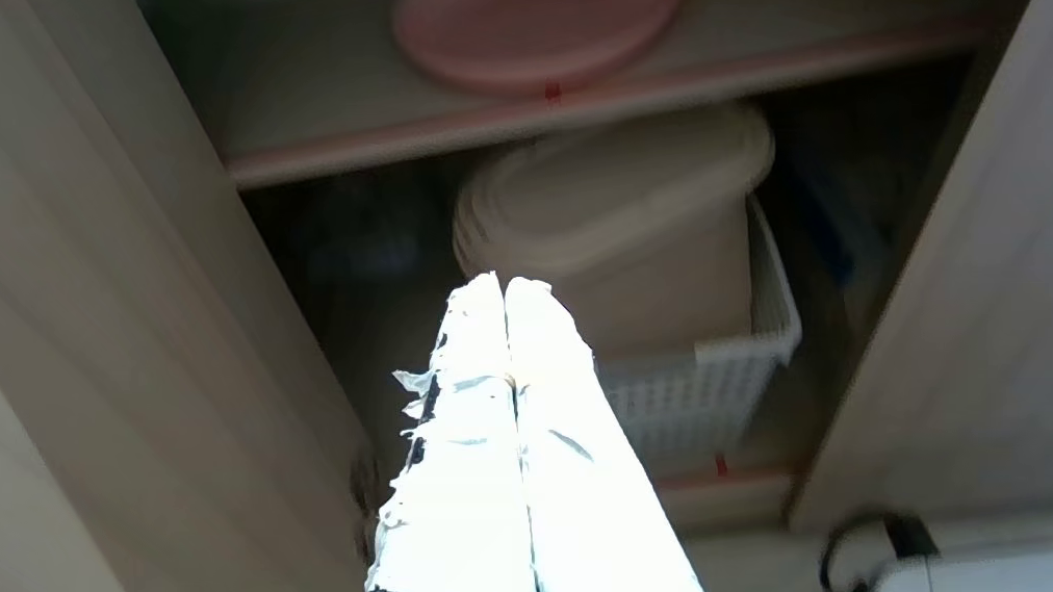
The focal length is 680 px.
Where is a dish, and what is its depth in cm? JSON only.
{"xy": [537, 20], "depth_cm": 49.5}
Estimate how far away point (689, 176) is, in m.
0.494
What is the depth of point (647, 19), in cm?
44.7
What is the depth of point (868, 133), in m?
0.652
